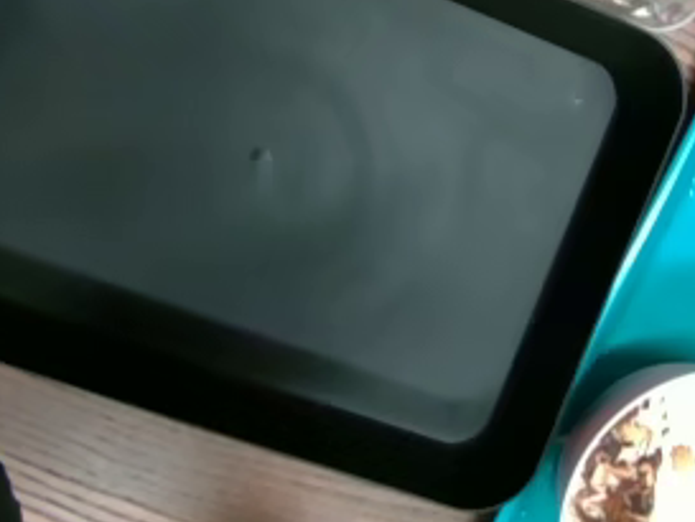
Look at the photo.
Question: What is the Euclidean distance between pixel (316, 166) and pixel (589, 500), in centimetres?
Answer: 17.0 centimetres

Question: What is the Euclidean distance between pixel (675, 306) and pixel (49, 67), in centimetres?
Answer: 26.3 centimetres

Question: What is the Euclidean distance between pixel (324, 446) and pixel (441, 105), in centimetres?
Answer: 14.0 centimetres

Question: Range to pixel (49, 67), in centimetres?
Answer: 31.1 centimetres, roughly.

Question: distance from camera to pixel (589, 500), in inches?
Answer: 12.9 inches or so.

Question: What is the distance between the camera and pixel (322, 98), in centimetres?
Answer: It's about 31.6 centimetres away.

